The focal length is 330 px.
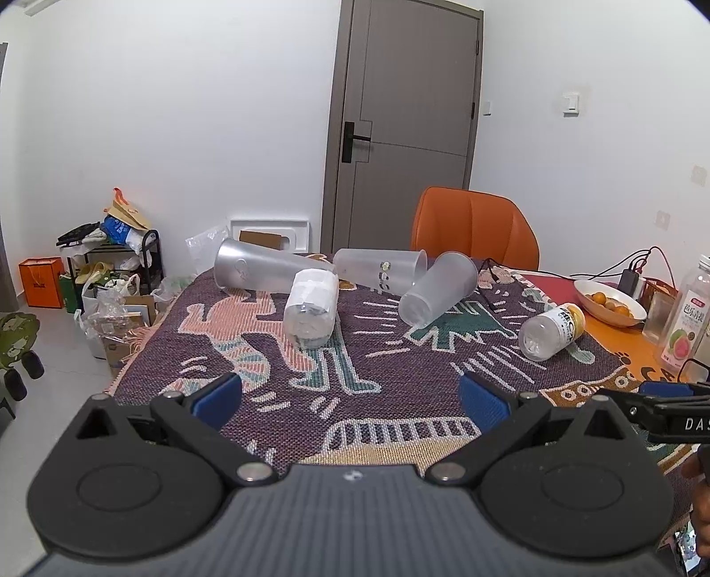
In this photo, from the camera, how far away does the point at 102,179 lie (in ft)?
4.79

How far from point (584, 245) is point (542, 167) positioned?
1.360 feet

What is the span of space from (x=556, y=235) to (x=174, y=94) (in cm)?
201.1

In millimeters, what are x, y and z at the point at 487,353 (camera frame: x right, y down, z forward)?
(175, 74, 405)

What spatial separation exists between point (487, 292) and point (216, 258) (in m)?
0.48

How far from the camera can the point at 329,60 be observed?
1.44 m

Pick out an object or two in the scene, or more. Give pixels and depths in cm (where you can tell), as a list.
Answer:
- purple patterned woven cloth (391, 368): 36.9 cm
- white wrapping (310, 306): 37.0 cm
- grey-tinted clear cup (262, 266)

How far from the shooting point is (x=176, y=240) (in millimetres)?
1716

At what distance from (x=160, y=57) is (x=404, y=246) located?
1853mm

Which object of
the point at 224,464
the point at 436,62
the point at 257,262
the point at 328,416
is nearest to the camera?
the point at 224,464

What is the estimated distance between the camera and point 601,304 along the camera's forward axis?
1.877ft

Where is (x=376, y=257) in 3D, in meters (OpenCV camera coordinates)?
(0.036, -0.064, 0.527)

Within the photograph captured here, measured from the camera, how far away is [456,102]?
1.61 m

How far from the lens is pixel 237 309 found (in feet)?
1.50

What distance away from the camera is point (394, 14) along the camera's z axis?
1.34 m

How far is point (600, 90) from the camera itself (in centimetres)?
76.1

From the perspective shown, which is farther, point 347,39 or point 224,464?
point 347,39

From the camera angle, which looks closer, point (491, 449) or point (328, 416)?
point (491, 449)
